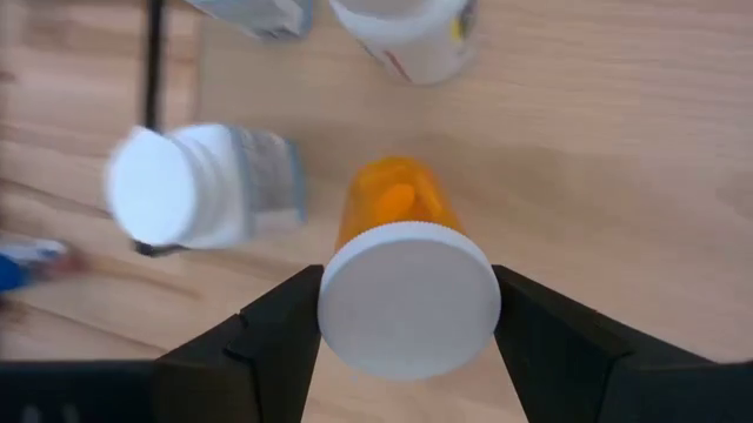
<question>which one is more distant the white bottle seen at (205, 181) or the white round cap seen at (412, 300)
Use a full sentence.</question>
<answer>Comparing how far the white bottle seen at (205, 181) and the white round cap seen at (412, 300) are from the camera, the farther is the white bottle.</answer>
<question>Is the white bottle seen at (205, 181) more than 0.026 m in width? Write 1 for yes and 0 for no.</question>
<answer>1</answer>
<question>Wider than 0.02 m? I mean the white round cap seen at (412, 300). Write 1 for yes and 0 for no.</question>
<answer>1</answer>
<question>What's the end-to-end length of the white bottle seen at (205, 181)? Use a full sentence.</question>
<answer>The span of the white bottle seen at (205, 181) along its longest direction is 0.086 m.</answer>
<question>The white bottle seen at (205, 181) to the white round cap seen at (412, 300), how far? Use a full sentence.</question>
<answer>The distance separating the white bottle seen at (205, 181) and the white round cap seen at (412, 300) is roughly 0.084 m.</answer>
